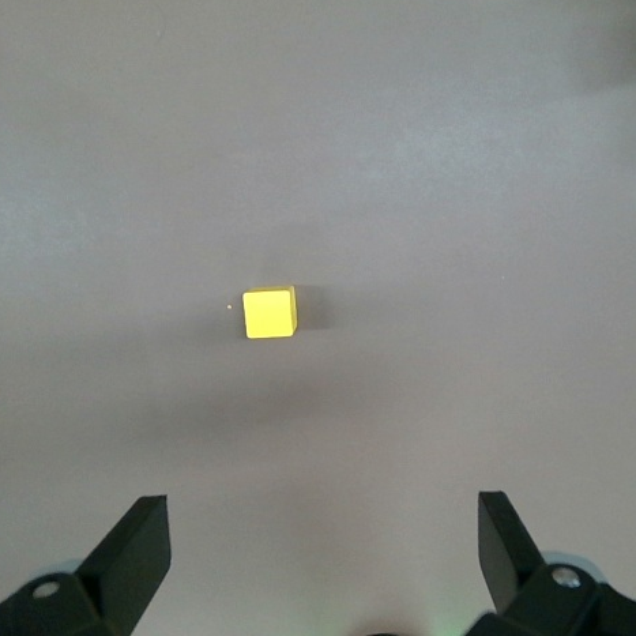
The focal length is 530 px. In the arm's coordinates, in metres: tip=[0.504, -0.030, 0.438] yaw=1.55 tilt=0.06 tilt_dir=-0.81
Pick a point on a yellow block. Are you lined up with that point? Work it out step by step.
Yellow block: at (268, 308)
Where the gripper would land: (362, 302)
Error right in the picture ~ -0.096 m
Error up in the picture ~ 0.001 m
Picture right, in the arm's axes = (cos(yaw), sin(yaw)) = (cos(1.55), sin(1.55)) = (0.021, 1.000)
Picture up, in the arm's axes = (-sin(yaw), cos(yaw)) = (-1.000, 0.021)
Move = error right * picture right + error up * picture up = -0.096 * (0.021, 1.000) + 0.001 * (-1.000, 0.021) = (-0.003, -0.096) m
Target = tip + move = (0.504, -0.030) + (-0.003, -0.096) = (0.501, -0.126) m
Distance to move = sqrt((-0.003)**2 + (-0.096)**2) = 0.096 m
Lined up (within 0.02 m)? 0.096 >= 0.02, so no
